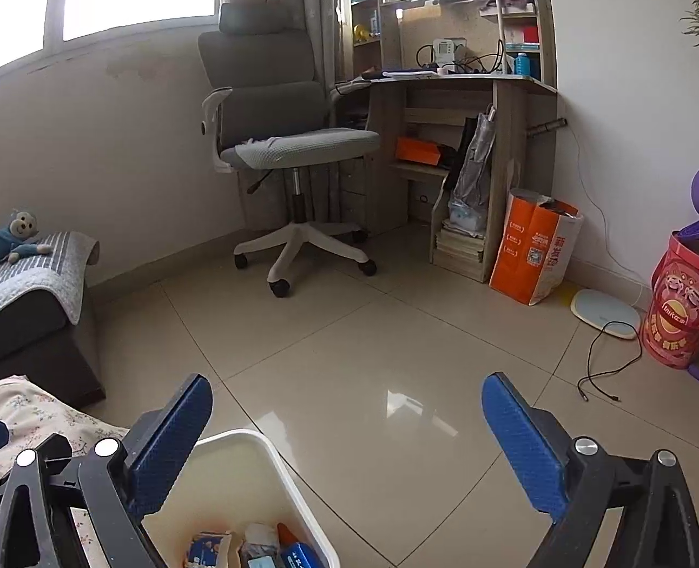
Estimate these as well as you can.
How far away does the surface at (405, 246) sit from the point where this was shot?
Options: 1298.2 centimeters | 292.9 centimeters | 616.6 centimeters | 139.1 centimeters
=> 139.1 centimeters
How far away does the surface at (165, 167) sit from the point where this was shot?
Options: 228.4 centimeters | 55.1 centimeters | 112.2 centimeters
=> 112.2 centimeters
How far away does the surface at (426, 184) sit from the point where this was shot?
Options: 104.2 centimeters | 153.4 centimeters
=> 153.4 centimeters
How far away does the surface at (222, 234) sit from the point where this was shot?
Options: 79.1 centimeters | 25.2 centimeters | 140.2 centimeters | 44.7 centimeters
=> 140.2 centimeters
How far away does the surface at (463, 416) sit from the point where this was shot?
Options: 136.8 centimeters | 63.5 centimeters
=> 63.5 centimeters
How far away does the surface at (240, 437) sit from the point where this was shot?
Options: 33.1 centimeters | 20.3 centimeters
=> 33.1 centimeters
